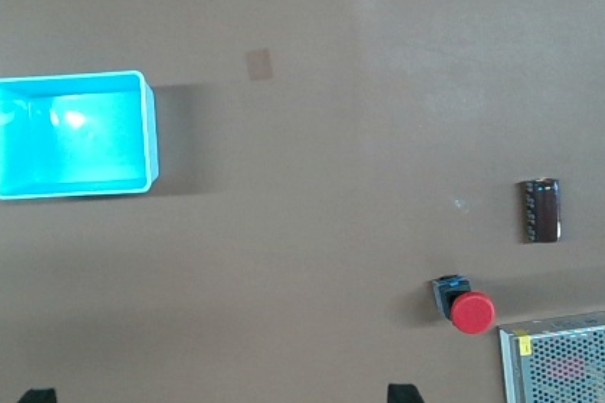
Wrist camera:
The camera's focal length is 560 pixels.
**How wide does the red button measure (millimeters)? Reply in plain English.**
38 mm wide.

